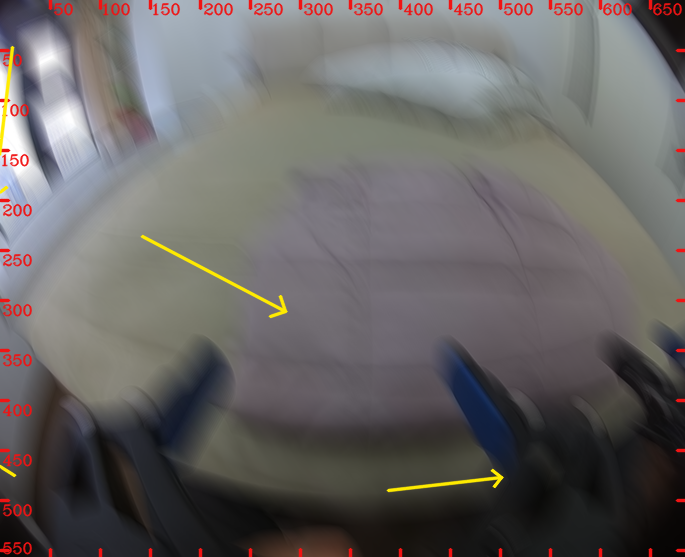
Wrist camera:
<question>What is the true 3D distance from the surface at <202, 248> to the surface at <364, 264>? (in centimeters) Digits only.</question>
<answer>26</answer>
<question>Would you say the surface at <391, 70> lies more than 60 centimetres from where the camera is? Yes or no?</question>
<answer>Yes</answer>
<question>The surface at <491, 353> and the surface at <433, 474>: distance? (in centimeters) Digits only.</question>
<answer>10</answer>
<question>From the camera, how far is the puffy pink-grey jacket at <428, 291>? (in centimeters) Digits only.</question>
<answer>18</answer>
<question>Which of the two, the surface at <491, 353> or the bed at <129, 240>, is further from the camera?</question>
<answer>bed at <129, 240></answer>
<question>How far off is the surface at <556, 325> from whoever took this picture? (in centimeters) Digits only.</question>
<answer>15</answer>
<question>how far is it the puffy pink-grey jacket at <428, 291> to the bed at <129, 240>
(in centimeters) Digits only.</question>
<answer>49</answer>
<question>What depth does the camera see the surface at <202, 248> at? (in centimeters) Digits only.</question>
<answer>34</answer>
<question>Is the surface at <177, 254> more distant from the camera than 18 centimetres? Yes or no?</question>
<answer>Yes</answer>
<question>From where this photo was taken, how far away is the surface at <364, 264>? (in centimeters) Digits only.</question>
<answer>20</answer>
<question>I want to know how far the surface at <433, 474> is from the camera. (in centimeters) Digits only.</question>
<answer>15</answer>
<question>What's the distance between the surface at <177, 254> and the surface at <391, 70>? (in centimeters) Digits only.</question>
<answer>98</answer>
